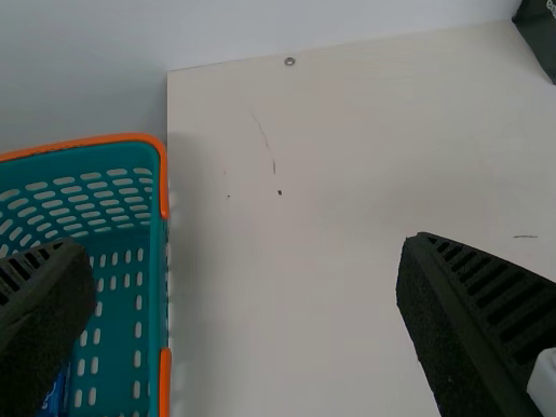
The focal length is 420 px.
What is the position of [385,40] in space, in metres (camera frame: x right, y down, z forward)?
(0.148, -0.229, 0.575)

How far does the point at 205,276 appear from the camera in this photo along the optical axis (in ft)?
1.422

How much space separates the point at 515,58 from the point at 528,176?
0.179 meters

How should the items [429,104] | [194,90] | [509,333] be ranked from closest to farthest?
[509,333], [429,104], [194,90]

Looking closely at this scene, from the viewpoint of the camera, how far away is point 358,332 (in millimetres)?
392

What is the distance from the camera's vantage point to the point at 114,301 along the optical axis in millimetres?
574

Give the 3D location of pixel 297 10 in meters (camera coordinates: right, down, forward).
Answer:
(0.024, -0.247, 0.525)

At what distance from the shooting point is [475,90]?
52.1cm

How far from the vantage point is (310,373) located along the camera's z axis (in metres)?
0.378

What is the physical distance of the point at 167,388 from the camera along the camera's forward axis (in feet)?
1.075

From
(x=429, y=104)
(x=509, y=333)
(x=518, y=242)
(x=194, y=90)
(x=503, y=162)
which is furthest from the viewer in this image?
(x=194, y=90)

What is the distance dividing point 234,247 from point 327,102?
0.223 m

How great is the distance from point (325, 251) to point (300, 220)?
0.143 ft

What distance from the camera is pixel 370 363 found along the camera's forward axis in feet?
1.240

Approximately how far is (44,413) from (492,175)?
1.914 feet

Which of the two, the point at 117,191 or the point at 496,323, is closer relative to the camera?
the point at 496,323

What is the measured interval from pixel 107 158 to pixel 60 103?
0.609 feet

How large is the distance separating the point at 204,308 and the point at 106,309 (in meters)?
0.226

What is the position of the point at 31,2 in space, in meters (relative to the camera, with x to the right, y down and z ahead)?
(-0.278, -0.232, 0.471)

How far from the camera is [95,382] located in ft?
1.715

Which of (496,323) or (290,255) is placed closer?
(496,323)

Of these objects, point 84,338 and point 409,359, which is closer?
point 409,359

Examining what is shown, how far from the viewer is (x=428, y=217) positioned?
0.444 metres
